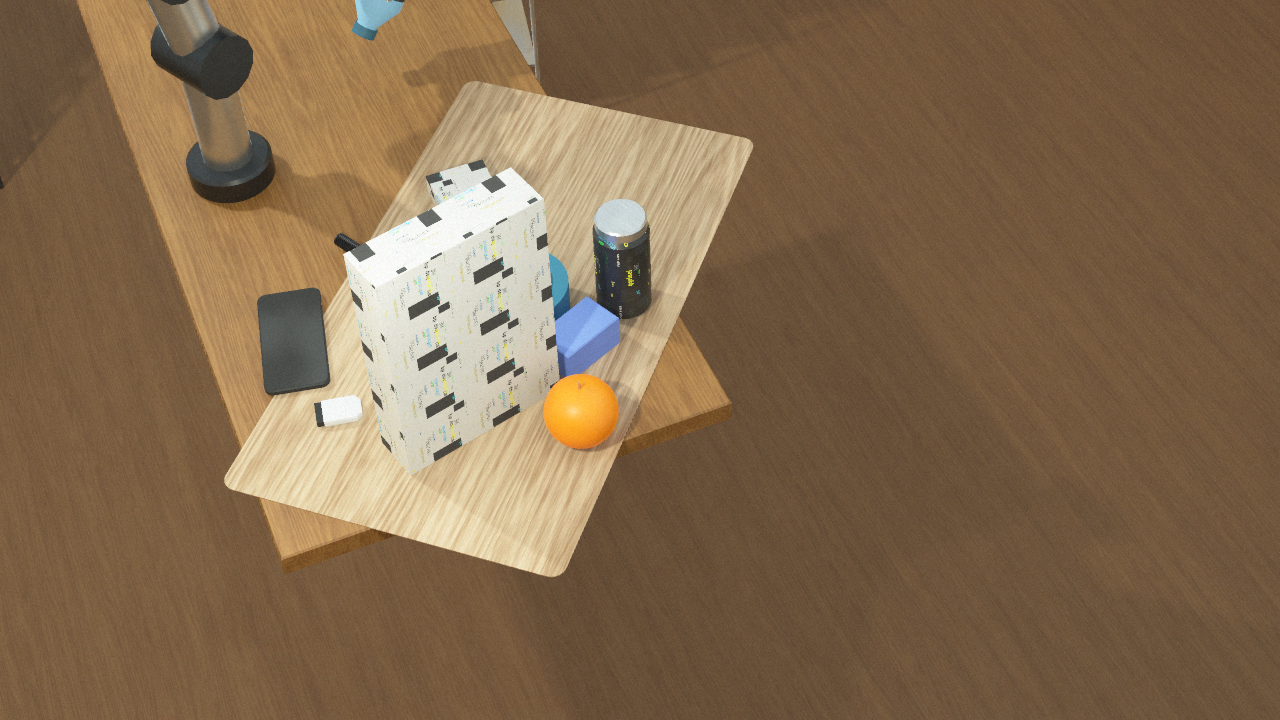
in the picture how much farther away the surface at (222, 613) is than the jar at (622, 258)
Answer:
0.88 m more distance.
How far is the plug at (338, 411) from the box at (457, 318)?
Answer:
Estimated: 0.23 m.
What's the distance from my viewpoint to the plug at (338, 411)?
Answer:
Depth: 2.00 m.
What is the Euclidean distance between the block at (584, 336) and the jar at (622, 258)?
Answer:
approx 0.09 m
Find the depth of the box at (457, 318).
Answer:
Approximately 1.84 m.
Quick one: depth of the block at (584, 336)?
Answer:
The camera is 2.02 m from the block at (584, 336).
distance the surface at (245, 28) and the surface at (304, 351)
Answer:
I get 0.60 m.
